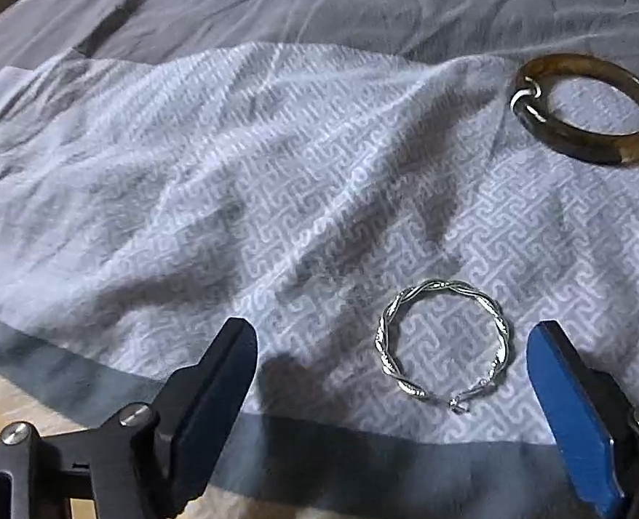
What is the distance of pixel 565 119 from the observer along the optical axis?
165 mm

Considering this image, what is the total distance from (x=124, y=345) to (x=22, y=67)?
29.9 cm

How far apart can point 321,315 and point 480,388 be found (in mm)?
52

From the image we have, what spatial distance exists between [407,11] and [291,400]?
0.224 meters

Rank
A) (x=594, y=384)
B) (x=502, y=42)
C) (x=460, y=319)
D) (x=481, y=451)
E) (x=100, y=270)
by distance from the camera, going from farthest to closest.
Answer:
(x=502, y=42), (x=100, y=270), (x=460, y=319), (x=481, y=451), (x=594, y=384)

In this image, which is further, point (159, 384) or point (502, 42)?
point (502, 42)

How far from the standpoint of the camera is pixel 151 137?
0.657 feet

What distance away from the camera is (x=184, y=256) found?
0.513 ft

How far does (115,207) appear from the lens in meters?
0.176

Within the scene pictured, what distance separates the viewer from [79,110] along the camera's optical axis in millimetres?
229

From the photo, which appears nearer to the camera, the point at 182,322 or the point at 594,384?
the point at 594,384

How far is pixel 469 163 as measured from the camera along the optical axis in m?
0.160

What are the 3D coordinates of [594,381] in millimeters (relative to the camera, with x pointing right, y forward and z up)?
(56, 78, -27)

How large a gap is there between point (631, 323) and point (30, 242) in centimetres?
23.6

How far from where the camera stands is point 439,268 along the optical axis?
0.139 meters

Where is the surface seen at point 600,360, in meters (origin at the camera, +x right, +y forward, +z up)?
(0.081, 0.111, -0.032)

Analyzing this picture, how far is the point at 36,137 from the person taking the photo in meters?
0.218

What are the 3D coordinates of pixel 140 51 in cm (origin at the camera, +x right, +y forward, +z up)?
(-12.4, 25.8, 13.2)

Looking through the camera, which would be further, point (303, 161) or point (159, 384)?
point (303, 161)

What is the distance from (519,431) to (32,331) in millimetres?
174

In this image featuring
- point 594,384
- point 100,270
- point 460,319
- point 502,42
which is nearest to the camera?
point 594,384

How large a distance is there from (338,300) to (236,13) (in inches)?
8.76

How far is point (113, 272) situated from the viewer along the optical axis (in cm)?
15.7
